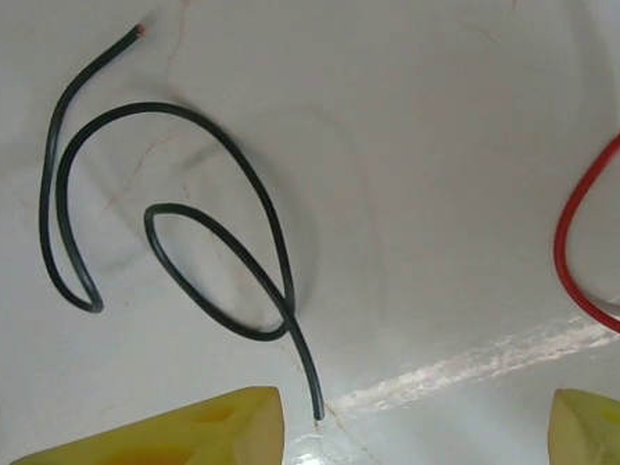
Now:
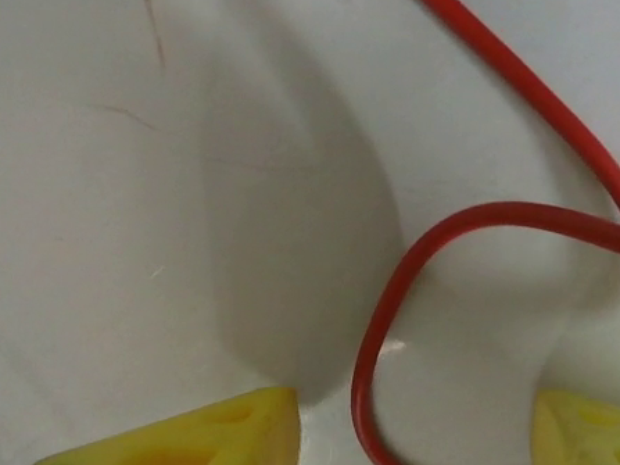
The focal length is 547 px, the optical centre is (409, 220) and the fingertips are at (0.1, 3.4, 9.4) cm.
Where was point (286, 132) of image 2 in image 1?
[566, 58]
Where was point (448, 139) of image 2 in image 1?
out of view
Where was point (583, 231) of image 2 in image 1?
out of view
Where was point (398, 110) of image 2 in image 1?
out of view
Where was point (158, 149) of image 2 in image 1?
[494, 55]
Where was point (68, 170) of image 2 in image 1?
[440, 60]
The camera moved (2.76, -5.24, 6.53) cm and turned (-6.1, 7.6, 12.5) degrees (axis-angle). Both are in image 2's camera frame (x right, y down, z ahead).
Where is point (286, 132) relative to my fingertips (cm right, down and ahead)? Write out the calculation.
In image 1: (566, 58)
Lens distortion: small
With the camera's turn undone = (566, 58) rotated by (6.1, -7.6, -12.5) degrees = (450, -26)
Parallax in x = 450 − 286 = 164 px
Pixels from centre = 450 − 409 = 41 px
Depth = (focal length × move right − pixels from centre × move ahead) / parallax = (547 × 2.76 − 41 × 6.53) / 164 = (1509.72 − 267.73) / 164 = 1241.99 / 164 = 7.6 cm
Right of the camera = (x − centre x) × depth / focal length = (286 − 409) × 7.6 / 547 = -1.7 cm
Down from the camera = (y − centre y) × depth / focal length = (132 − 220) × 7.6 / 547 = -1.2 cm
Offset = (right, down, depth) − fingertips = (-1.7, -1.2, 7.6) − (0.1, 3.4, 9.4) = (-1.8, -4.6, -1.8) cm
Between the fingers? no
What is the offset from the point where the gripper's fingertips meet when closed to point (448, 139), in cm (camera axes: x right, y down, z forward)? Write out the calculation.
In image 1: out of view, so can't triangulate
Depth by eye ≈ 7.7 cm
Right of the camera = (x − centre x) × depth / focal length = (448 − 409) × 7.7 / 547 = 0.5 cm
Down from the camera = (y − centre y) × depth / focal length = (139 − 220) × 7.7 / 547 = -1.1 cm
Offset = (right, down, depth) − fingertips = (0.5, -1.1, 7.7) − (0.1, 3.4, 9.4) = (0.4, -4.5, -1.7) cm
Between the fingers? no
